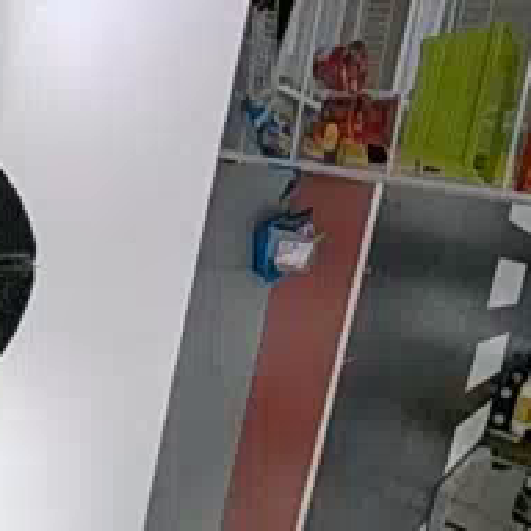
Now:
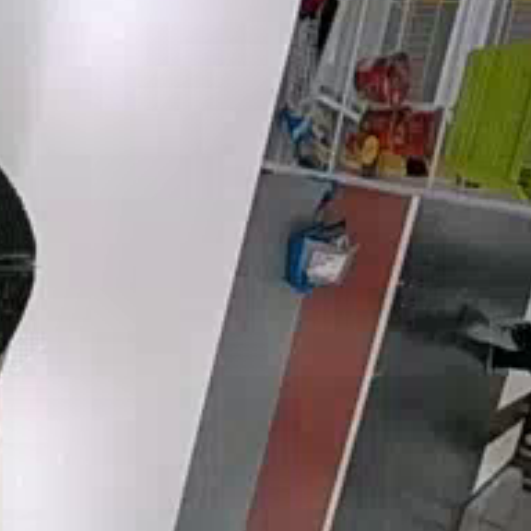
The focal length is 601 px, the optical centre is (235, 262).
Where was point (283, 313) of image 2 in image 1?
[252, 302]
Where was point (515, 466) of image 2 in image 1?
[484, 445]
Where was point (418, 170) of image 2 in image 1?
[379, 157]
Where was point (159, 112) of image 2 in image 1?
[114, 96]
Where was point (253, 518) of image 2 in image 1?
[229, 507]
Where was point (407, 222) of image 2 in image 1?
[372, 209]
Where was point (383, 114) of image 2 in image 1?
[342, 103]
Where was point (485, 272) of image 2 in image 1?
[449, 257]
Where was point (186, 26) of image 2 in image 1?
[138, 12]
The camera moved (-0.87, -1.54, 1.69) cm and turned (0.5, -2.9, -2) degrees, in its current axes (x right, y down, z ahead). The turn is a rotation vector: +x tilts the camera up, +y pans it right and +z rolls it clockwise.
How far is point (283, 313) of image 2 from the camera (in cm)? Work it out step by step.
Match in image 1: (252, 302)
Lens distortion: small
With the camera's turn undone = (252, 302) rotated by (-0.5, 2.9, 2) degrees = (281, 308)
Disparity in y = 308 - 313 = -5 px, too small to triangulate
Depth by eye ≈ 234.8 cm
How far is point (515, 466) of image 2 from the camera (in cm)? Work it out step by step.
Match in image 1: (484, 445)
Lens distortion: small
With the camera's turn undone = (484, 445) rotated by (-0.5, 2.9, 2) degrees = (514, 464)
Disparity in y = 464 - 466 = -2 px, too small to triangulate
Depth by eye ≈ 740.7 cm
